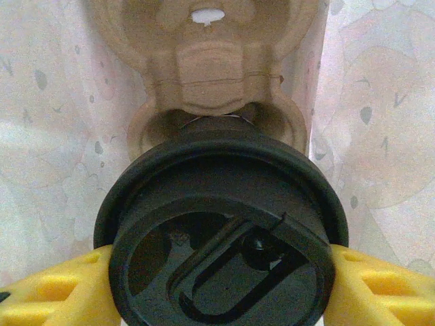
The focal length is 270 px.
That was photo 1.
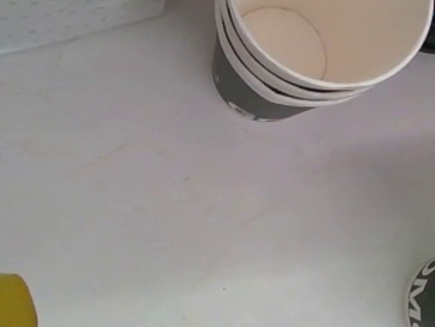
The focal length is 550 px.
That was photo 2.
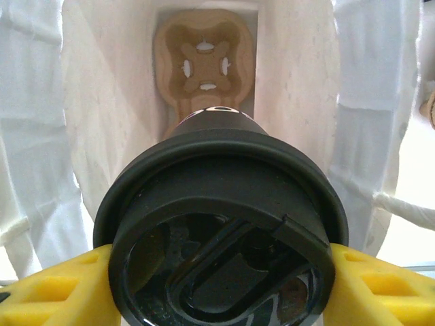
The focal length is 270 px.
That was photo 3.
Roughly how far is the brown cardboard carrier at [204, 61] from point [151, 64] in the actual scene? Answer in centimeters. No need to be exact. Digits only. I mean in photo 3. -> 7
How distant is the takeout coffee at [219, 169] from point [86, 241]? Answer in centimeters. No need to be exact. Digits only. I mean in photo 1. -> 8
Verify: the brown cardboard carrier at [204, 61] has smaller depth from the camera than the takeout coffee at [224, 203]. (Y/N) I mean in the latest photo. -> N
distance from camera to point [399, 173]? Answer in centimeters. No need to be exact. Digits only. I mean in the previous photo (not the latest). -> 36
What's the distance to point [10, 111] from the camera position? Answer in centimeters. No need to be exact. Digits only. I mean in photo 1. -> 8
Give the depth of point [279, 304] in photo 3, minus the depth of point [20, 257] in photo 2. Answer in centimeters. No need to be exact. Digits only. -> -24
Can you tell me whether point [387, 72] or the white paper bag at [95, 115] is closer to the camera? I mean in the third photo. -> point [387, 72]
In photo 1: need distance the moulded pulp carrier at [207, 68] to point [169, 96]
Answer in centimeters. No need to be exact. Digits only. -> 3
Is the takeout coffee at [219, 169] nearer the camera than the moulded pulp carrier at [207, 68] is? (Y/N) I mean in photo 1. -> Y
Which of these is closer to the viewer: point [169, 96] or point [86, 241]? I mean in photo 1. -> point [86, 241]
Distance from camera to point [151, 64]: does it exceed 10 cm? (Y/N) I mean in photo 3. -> Y
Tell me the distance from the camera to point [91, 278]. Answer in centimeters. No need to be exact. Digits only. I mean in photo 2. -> 33
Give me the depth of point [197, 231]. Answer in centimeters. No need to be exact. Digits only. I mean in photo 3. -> 7
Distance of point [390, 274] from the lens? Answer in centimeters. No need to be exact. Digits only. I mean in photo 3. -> 7
